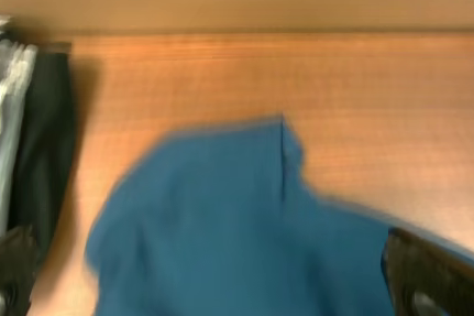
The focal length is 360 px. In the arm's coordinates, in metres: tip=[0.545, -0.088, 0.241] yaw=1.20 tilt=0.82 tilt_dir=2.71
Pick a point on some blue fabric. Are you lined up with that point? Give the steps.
Blue fabric: pixel (218, 242)
Where the gripper would land if it went straight down: (189, 251)
Offset right in the image ≈ 0.027 m
Offset up in the image ≈ 0.008 m
Image right, in the arm's axes = (cos(yaw), sin(yaw)) = (cos(1.20), sin(1.20)) = (0.362, 0.932)
Image up, in the arm's axes = (-sin(yaw), cos(yaw)) = (-0.932, 0.362)
Move = offset right * image right + offset up * image up = 0.027 * (0.362, 0.932) + 0.008 * (-0.932, 0.362) = (0.002, 0.028) m
New position = tip + move = (0.545, -0.088) + (0.002, 0.028) = (0.547, -0.060) m
Length of the move = sqrt(0.002^2 + 0.028^2) = 0.028 m
Lined up (within 0.02 m)? 0.028 >= 0.02, so no
